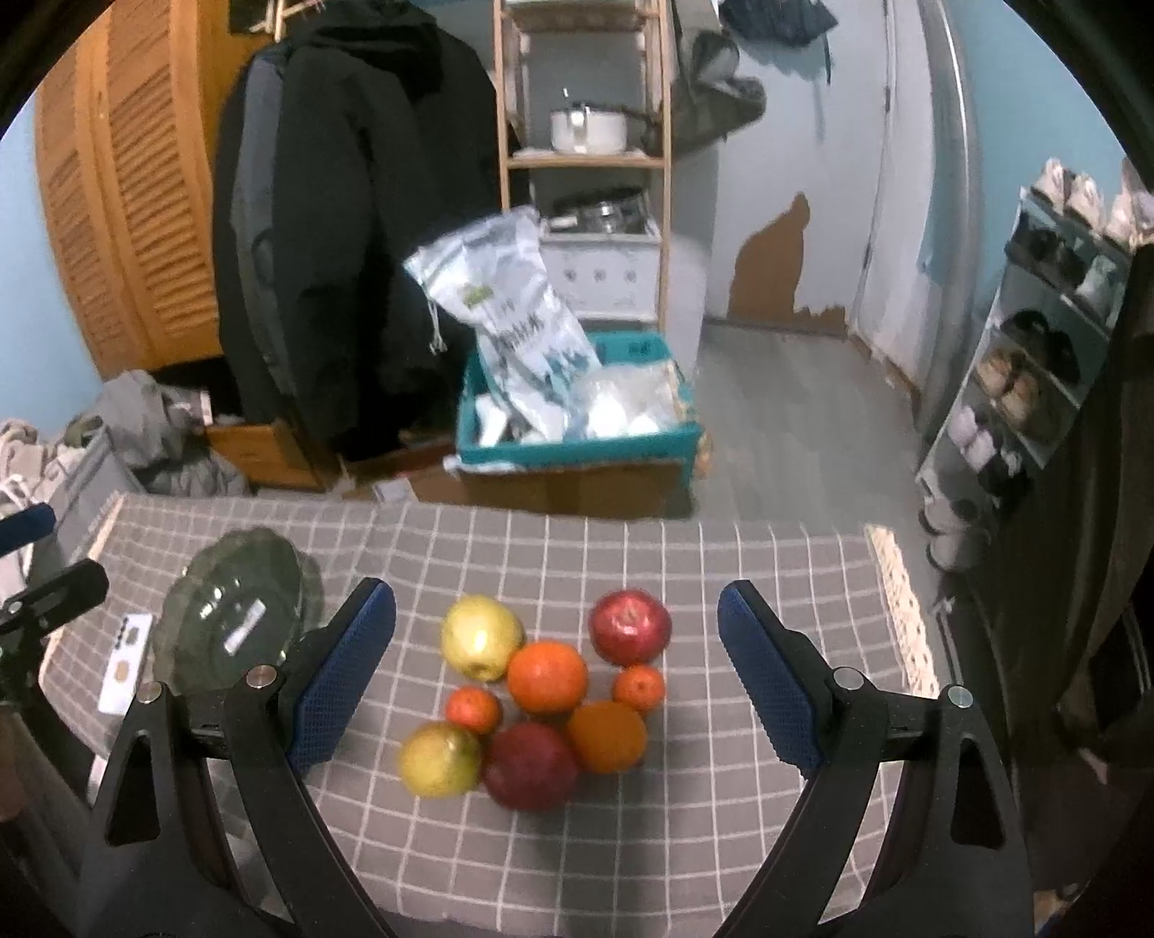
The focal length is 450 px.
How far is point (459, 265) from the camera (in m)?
0.55
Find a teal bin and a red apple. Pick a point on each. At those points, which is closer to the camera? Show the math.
Teal bin: pixel (614, 346), depth ≈ 78.7 cm
Red apple: pixel (631, 626), depth ≈ 34.5 cm
Depths: 34.5 < 78.7
Closer to the camera: red apple
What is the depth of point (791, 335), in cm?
156.9
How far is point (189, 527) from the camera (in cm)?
47.7
